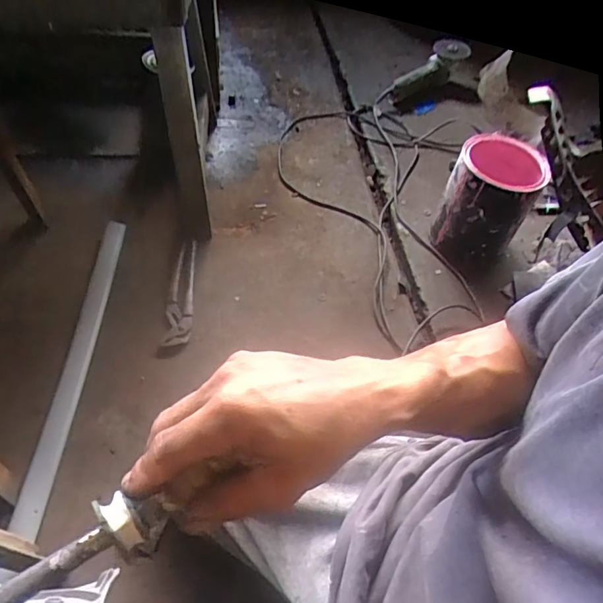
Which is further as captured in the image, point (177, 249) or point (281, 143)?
point (281, 143)

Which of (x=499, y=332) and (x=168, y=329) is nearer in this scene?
(x=499, y=332)

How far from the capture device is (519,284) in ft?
3.26

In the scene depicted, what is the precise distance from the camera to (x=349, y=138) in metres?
1.26

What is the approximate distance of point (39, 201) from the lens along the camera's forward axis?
0.96 m

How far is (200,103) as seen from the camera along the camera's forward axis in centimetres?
129.1

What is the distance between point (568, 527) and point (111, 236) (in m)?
0.89

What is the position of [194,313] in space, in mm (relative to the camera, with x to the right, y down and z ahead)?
(-185, 21, 891)

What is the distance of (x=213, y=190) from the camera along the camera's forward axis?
109.4 cm

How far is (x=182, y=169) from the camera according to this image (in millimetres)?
904

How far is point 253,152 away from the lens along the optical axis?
3.883ft

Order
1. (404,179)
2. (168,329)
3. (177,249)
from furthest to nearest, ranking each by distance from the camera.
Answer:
1. (404,179)
2. (177,249)
3. (168,329)

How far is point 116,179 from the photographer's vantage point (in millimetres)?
1088

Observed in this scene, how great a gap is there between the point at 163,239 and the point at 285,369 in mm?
773

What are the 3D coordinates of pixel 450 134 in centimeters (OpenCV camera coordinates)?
(36.8, -41.2, 126.5)

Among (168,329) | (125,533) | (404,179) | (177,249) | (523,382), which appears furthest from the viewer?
(404,179)

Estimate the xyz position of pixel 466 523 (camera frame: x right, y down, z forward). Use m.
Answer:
(0.117, 0.158, 0.365)

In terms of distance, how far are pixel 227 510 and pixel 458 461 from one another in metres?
0.26

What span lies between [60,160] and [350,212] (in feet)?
1.97

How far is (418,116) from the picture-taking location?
131.0 cm

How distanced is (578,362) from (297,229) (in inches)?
30.90

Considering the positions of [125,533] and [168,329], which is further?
[168,329]

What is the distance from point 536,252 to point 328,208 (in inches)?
17.13
